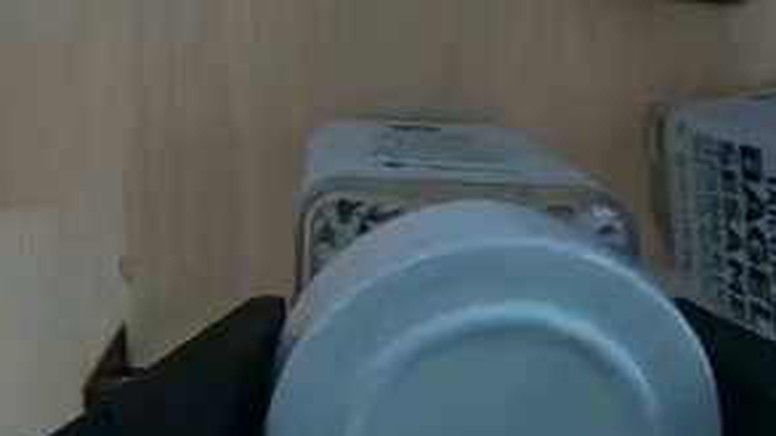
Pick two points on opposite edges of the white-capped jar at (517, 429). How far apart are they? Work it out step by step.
True size ≈ 4.4 cm
Edges: (267, 429), (721, 429)
Size in pixels = 721 - 267 = 454 px
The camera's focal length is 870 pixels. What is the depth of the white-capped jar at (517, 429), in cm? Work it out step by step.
Distance from the camera = focal length · true size / size in pixels = 870 · 4.4 / 454 = 8.4 cm
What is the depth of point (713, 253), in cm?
16.6
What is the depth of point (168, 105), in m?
0.182
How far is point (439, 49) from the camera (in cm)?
18.5
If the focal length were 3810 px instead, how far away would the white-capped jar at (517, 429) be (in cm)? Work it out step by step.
Distance from the camera = focal length · true size / size in pixels = 3810 · 4.4 / 454 = 36.9 cm
